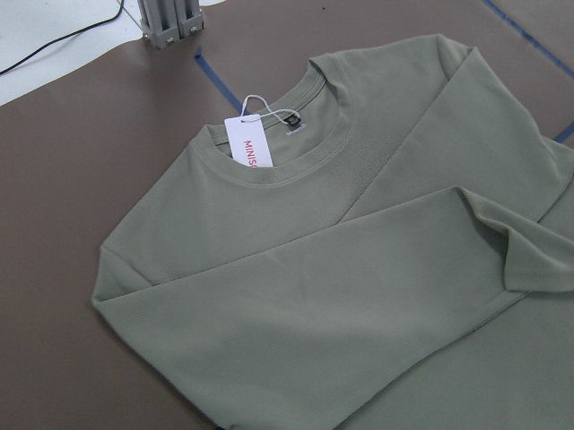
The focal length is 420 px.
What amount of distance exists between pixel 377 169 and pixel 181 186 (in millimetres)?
213

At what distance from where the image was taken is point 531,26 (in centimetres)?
57.8

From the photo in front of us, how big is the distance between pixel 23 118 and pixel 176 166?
0.172 metres

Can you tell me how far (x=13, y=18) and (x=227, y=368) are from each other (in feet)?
2.029

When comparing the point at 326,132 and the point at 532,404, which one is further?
the point at 326,132

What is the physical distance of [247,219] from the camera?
0.425 m

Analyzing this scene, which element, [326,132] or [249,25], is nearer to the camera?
[326,132]

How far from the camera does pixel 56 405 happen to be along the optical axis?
34.6cm

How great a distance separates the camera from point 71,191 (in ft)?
1.373

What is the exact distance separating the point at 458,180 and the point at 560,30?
313mm

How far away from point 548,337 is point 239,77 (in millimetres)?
431

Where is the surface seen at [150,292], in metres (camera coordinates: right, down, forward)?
(-0.126, 0.069, 0.384)

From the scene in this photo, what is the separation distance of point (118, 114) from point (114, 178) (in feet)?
0.261

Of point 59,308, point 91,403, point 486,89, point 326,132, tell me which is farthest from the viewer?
point 486,89

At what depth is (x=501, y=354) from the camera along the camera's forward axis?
398 millimetres

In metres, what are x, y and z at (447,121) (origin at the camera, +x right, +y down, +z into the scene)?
(0.191, -0.114, 0.496)

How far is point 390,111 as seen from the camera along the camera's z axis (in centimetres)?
49.6

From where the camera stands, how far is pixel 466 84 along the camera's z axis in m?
0.515

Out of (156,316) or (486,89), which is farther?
(486,89)

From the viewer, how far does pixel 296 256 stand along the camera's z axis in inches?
16.23

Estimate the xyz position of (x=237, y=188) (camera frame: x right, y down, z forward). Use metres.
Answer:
(-0.053, -0.030, 0.437)

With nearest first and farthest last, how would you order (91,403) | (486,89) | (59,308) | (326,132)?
(91,403) → (59,308) → (326,132) → (486,89)

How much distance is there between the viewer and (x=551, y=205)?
1.519 feet
